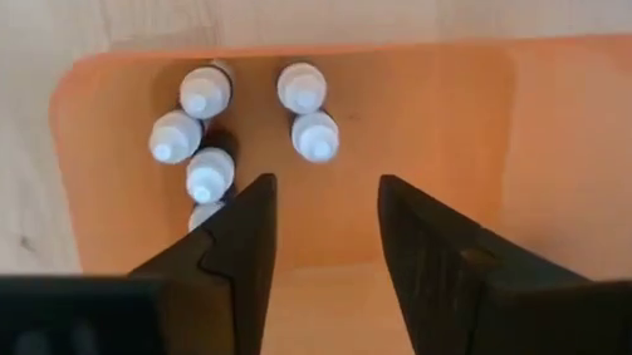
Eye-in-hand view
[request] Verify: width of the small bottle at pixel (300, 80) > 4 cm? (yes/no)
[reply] No.
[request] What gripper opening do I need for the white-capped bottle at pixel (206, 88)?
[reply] Roughly 1.8 cm.
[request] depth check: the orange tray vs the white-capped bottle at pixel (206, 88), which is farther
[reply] The orange tray.
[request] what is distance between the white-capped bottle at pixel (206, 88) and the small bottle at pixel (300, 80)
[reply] Roughly 3.3 cm.
